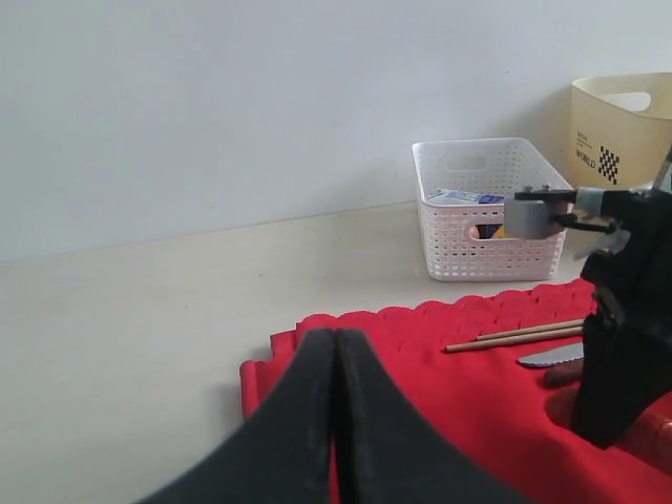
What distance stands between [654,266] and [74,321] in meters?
0.515

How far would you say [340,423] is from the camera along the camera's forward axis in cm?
9.7

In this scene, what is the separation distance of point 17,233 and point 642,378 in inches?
26.83

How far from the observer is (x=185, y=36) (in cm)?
60.2

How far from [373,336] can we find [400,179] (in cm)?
34.9

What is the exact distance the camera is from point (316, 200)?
0.736m

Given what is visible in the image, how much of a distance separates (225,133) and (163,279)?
199mm

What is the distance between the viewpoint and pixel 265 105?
2.165ft

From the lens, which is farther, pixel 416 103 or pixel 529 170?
pixel 416 103

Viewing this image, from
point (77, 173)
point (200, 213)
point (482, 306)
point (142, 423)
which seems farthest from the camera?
point (200, 213)

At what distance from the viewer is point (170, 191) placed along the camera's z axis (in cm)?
67.6

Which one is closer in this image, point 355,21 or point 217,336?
point 217,336

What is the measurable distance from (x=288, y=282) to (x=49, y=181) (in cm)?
32.2

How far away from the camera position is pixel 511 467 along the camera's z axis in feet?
1.095

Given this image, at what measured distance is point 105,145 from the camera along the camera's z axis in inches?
24.88

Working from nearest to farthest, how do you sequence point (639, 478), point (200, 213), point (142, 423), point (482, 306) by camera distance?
1. point (639, 478)
2. point (142, 423)
3. point (482, 306)
4. point (200, 213)

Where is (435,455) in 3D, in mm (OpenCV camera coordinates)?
(13, 30, 69)

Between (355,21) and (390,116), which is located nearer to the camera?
(355,21)

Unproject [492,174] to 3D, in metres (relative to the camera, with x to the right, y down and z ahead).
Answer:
(0.223, -0.076, 0.729)

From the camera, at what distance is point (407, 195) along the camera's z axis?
2.534 feet

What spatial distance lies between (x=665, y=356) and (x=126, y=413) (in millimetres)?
371

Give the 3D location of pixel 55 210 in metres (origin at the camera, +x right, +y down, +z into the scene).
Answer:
(-0.348, -0.023, 0.651)

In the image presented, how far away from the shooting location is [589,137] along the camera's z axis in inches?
28.48
